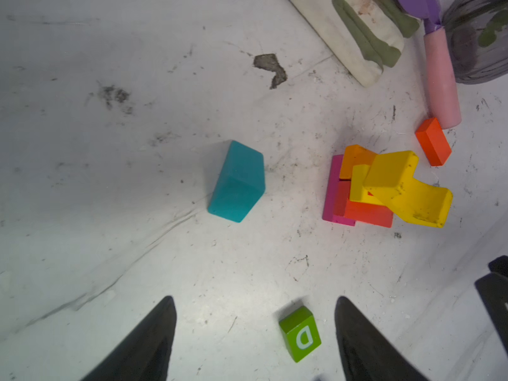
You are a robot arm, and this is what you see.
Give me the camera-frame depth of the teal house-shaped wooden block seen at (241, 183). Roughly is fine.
149 mm
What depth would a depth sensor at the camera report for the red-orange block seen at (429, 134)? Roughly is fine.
249 mm
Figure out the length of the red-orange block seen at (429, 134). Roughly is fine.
54 mm
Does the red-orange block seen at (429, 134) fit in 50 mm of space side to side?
Yes
